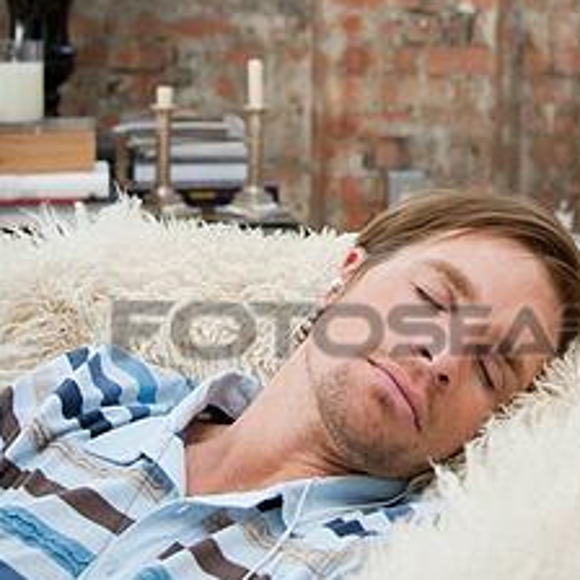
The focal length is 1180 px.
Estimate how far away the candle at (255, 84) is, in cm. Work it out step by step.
Endpoints: (255, 58), (255, 111)
True size ≈ 9.3 cm
Size in pixels = 111 - 58 = 53 px
Distance = focal length * true size / size in pixels = 1180 * 9.3 / 53 = 207.1 cm
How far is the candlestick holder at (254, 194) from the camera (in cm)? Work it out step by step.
Endpoints: (249, 110), (288, 229)
True size ≈ 21.5 cm
Size in pixels = sqrt((288 - 249)^2 + (229 - 110)^2) = 125 px
Distance = focal length * true size / size in pixels = 1180 * 21.5 / 125 = 203.0 cm
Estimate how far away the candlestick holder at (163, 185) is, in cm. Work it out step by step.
Endpoints: (157, 104), (179, 218)
True size ≈ 19.9 cm
Size in pixels = sqrt((179 - 157)^2 + (218 - 104)^2) = 116 px
Distance = focal length * true size / size in pixels = 1180 * 19.9 / 116 = 202.4 cm
